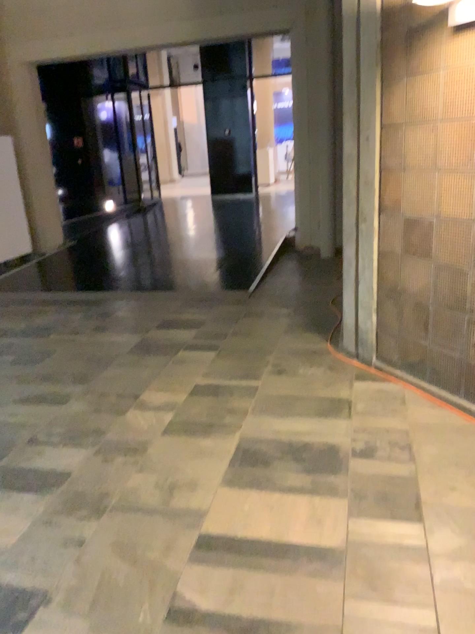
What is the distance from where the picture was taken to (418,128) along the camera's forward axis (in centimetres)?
289

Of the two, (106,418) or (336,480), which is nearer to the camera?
(336,480)

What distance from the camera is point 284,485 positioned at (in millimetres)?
2461

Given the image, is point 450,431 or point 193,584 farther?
point 450,431

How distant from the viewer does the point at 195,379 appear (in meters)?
3.61

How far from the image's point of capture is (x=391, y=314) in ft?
11.2

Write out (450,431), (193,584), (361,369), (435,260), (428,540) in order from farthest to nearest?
(361,369)
(435,260)
(450,431)
(428,540)
(193,584)

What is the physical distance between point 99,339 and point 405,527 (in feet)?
9.96

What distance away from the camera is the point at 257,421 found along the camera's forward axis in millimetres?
3047

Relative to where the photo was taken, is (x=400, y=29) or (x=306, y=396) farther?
(x=306, y=396)

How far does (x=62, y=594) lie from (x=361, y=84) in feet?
10.1

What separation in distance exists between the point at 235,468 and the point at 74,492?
0.77 meters

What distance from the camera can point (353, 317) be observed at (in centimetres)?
373

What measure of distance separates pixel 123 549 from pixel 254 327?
109 inches

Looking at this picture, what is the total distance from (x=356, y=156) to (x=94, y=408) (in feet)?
7.60

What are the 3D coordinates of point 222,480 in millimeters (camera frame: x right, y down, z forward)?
(-66, 810, 2512)

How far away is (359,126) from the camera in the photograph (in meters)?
3.29

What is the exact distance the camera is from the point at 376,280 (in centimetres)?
339

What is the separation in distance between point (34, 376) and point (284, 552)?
2.48m

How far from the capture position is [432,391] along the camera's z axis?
3102 mm

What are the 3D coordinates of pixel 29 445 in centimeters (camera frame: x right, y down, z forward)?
(-114, 75, 291)

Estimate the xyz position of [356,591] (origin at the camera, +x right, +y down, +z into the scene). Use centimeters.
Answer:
(42, 99, 185)

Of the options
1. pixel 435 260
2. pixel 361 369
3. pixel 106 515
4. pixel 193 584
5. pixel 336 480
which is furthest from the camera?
pixel 361 369
